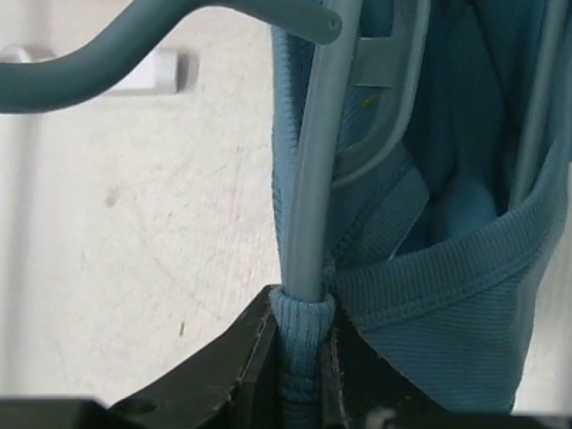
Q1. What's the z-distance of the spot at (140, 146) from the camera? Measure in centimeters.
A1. The camera is separated from the spot at (140, 146) by 46.8 centimeters.

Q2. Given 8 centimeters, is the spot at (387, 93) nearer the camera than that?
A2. Nope

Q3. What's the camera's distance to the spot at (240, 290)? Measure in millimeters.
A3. In this image, the depth of the spot at (240, 290) is roughly 413 millimeters.

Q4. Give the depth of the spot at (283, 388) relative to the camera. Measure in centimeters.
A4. The estimated depth of the spot at (283, 388) from the camera is 11.3 centimeters.

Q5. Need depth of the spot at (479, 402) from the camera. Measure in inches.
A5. The spot at (479, 402) sits 6.6 inches from the camera.

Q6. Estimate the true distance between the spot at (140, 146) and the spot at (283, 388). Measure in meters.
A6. Measured point to point, the spot at (140, 146) and the spot at (283, 388) are 0.385 meters apart.

